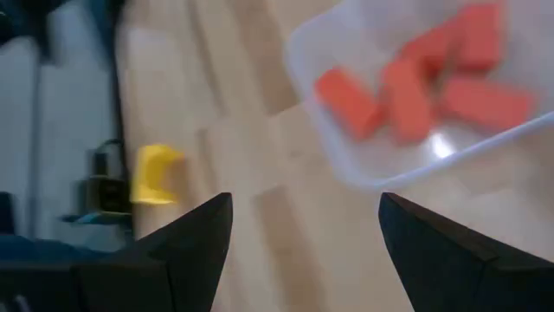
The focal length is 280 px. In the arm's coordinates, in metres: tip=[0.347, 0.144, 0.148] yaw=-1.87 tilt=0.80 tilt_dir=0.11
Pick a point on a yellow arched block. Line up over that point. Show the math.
Yellow arched block: pixel (157, 156)
Going straight down, the gripper lands at: (359, 236)
Gap right in the picture ≈ -0.202 m
Gap up in the picture ≈ 0.087 m
Picture right, in the arm's axes = (cos(yaw), sin(yaw)) = (cos(-1.87), sin(-1.87)) = (-0.295, -0.956)
Picture up, in the arm's axes = (-sin(yaw), cos(yaw)) = (0.956, -0.295)
Move = gap right × picture right + gap up × picture up = -0.202 × (-0.295, -0.956) + 0.087 × (0.956, -0.295) = (0.143, 0.167) m
New position = tip + move = (0.347, 0.144) + (0.143, 0.167) = (0.490, 0.311) m
Length of the move = √(0.143² + 0.167²) = 0.220 m
Lined up already (within 0.02 m)? 0.220 ≥ 0.02, so no
